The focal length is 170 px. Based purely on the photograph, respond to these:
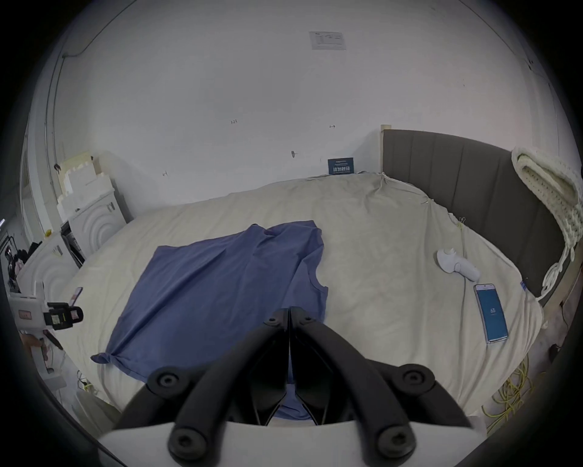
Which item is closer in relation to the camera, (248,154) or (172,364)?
(172,364)

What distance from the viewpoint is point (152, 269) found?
459 millimetres

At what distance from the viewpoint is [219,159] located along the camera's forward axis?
3.388ft

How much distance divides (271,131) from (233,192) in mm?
494

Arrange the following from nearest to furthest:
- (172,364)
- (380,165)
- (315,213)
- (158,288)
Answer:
1. (172,364)
2. (158,288)
3. (315,213)
4. (380,165)

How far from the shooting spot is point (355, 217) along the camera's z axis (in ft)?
1.84

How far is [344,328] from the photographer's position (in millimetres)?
268

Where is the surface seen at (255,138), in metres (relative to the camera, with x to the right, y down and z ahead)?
(-0.233, -0.606, 0.976)

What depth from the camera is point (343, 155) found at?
3.430 ft

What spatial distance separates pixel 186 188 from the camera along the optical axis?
112.2cm

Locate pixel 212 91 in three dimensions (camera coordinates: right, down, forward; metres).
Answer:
(-0.509, -0.914, 0.778)

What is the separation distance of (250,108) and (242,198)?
0.58 metres

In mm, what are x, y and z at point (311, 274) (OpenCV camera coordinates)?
(43, 89, 374)

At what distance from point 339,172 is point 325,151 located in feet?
0.58

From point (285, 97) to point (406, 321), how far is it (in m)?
1.19

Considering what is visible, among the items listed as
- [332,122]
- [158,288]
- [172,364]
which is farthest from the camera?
[332,122]

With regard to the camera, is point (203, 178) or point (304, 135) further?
point (203, 178)

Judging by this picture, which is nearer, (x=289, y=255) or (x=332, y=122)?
(x=289, y=255)

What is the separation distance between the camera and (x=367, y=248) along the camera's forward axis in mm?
427

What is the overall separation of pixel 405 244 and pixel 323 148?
0.85 metres

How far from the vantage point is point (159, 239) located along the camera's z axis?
65.1 cm

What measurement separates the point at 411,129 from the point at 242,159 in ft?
4.04

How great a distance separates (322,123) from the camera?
935 mm
